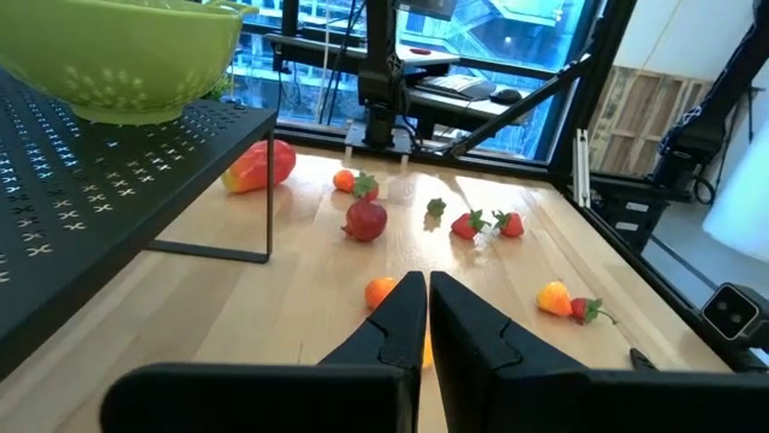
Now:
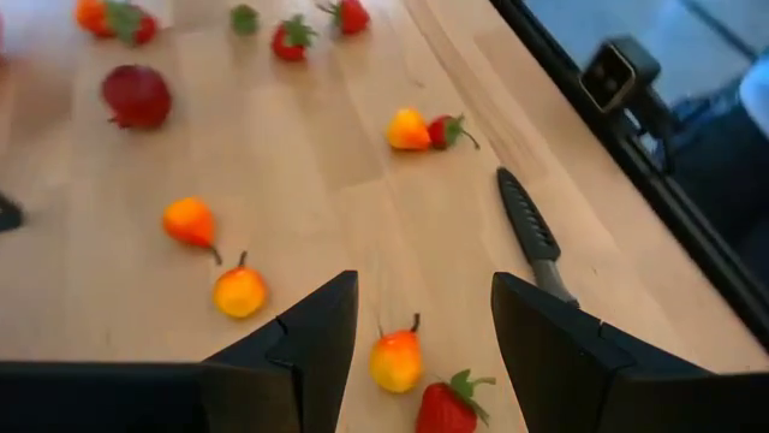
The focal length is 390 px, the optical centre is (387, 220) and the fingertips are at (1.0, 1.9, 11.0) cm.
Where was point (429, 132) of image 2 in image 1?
[571, 305]
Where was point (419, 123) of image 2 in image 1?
[565, 294]
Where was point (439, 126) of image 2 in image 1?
[580, 302]
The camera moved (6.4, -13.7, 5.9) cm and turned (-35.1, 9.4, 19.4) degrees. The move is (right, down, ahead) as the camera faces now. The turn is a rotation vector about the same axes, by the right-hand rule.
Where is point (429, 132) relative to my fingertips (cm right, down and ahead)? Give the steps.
Match in image 1: (571, 305)
Lens distortion: small
With the camera's turn undone = (571, 305) rotated by (35.1, -9.4, -19.4) degrees = (488, 2)
Disparity in y = 2 − 132 = -130 px
Pixels from centre = 2 − 220 = -218 px
Depth = (focal length × move down − pixels from centre × move ahead) / disparity = (390 × (-13.7) − (-218) × 5.9) / (-130) = (-5343 − (-1286.2)) / (-130) = -4056.8 / (-130) = 31.2 cm
Right of the camera = (x − centre x) × depth / focal length = (429 − 387) × 31.2 / 390 = 3.4 cm
Down from the camera = (y − centre y) × depth / focal length = (132 − 220) × 31.2 / 390 = -7.0 cm
From the fingertips = (right, down, depth) − fingertips = (3.4, -7.0, 31.2) − (1.0, 1.9, 11.0) = (2.4, -8.9, 20.2) cm
If I closed now, would that point be between the fingertips? no
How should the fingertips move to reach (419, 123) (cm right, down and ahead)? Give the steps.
Match in image 1: (565, 294)
Lens distortion: small
With the camera's turn undone = (565, 294) rotated by (35.1, -9.4, -19.4) degrees = (480, -9)
Disparity in y = -9 − 123 = -132 px
Pixels from centre = -9 − 220 = -229 px
Depth = (focal length × move down − pixels from centre × move ahead) / disparity = (390 × (-13.7) − (-229) × 5.9) / (-132) = (-5343 − (-1351.1)) / (-132) = -3991.9 / (-132) = 30.2 cm
Right of the camera = (x − centre x) × depth / focal length = (419 − 387) × 30.2 / 390 = 2.5 cm
Down from the camera = (y − centre y) × depth / focal length = (123 − 220) × 30.2 / 390 = -7.5 cm
From the fingertips = (right, down, depth) − fingertips = (2.5, -7.5, 30.2) − (1.0, 1.9, 11.0) = (1.5, -9.4, 19.2) cm
If I closed now, would that point be between the fingertips? no
